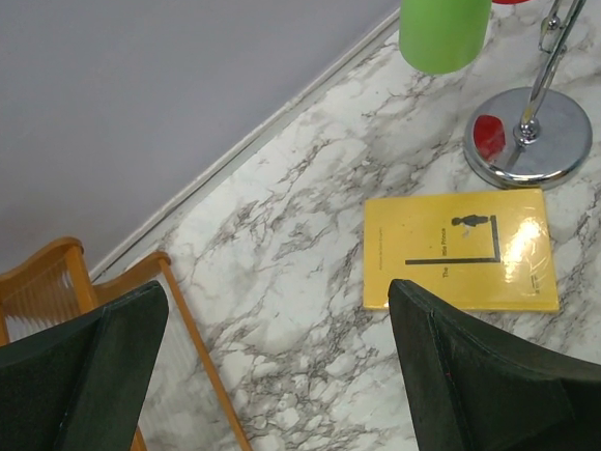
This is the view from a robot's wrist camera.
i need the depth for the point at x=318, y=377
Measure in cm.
50.0 centimetres
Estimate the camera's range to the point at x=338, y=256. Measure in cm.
55.0 centimetres
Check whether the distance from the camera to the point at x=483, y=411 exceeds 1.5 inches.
yes
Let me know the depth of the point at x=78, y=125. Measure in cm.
49.6 centimetres
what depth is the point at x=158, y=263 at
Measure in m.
0.603 metres
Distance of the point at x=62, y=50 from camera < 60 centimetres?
yes
